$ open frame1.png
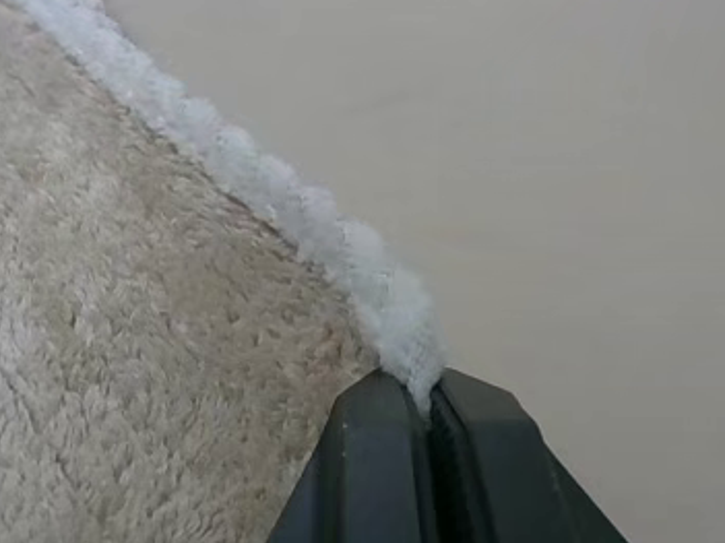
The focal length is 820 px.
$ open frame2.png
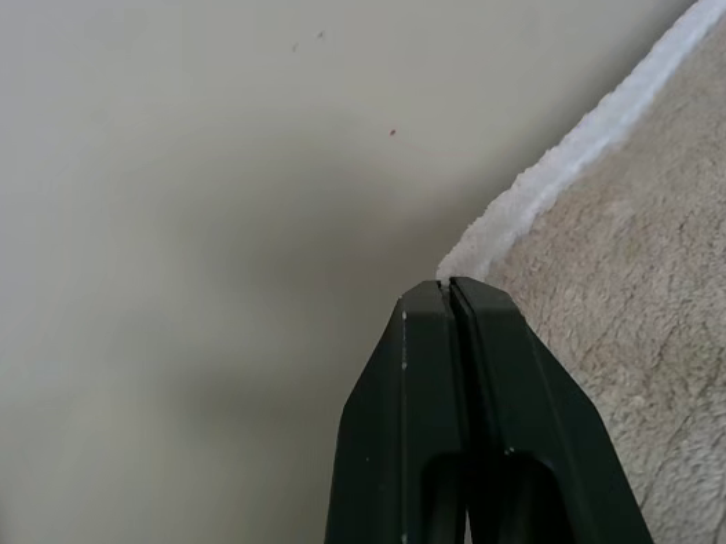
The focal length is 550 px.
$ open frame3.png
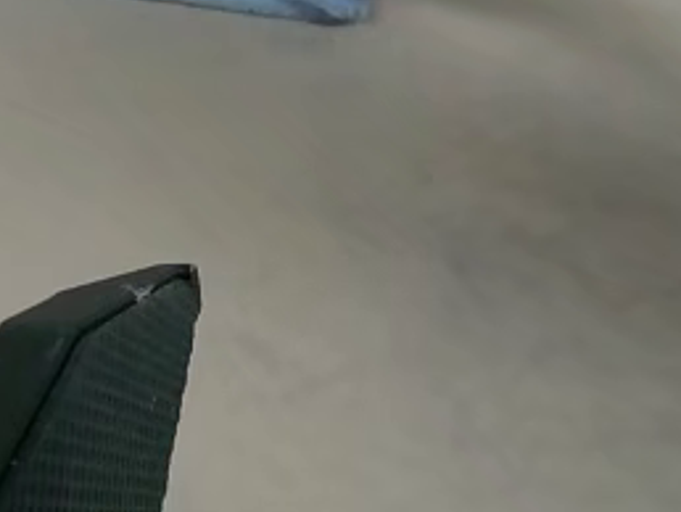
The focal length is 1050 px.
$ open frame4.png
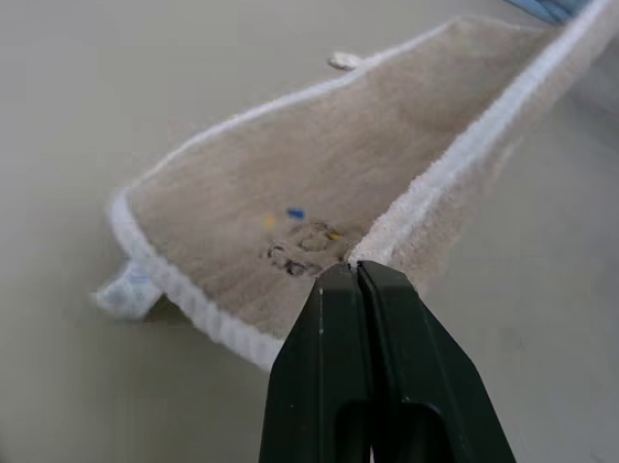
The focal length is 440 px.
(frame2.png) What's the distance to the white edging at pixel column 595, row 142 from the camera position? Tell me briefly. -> 119 millimeters, roughly.
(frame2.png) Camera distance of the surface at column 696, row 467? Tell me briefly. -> 90 millimeters.
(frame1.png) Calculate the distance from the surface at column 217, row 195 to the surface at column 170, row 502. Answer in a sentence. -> That's roughly 46 millimeters.
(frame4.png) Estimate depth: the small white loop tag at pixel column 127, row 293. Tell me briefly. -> 206 millimeters, roughly.
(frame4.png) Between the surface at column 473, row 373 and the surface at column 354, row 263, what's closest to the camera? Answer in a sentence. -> That would be the surface at column 473, row 373.
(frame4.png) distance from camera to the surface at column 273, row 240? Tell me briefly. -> Maybe 228 millimeters.
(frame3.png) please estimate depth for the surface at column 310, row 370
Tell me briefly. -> Somewhere near 234 millimeters.
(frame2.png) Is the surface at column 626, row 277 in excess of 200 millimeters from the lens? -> no
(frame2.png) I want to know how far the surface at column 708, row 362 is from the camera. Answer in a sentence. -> The depth is 99 millimeters.
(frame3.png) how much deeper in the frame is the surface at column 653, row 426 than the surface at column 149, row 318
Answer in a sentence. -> Depth difference is 148 millimeters.
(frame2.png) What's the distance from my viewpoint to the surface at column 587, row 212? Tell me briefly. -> 113 millimeters.
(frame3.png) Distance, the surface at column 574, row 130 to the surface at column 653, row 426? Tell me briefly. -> Estimated: 159 millimeters.
